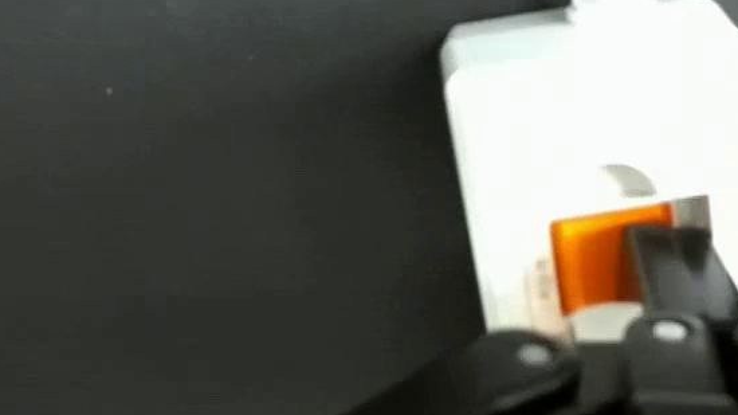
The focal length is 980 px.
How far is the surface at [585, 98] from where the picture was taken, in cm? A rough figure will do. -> 16
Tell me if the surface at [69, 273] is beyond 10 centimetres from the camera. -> yes
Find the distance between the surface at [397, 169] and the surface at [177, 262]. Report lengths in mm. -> 52
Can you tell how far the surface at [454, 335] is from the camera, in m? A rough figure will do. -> 0.22
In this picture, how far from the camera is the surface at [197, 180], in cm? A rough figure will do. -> 21
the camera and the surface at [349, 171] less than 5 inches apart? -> no
